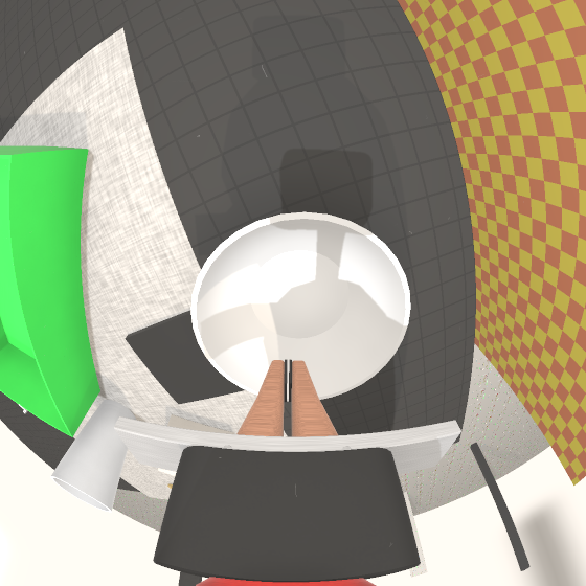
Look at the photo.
Give the 3D distance separating the point at (273, 321) and the bin seen at (44, 285).
approx. 16.3 centimetres
How far back from the lens is the tile seen at (179, 360)?
approx. 19.2 centimetres
How far away from the viewer does the cup seen at (95, 458) sit?
approx. 16.1 centimetres
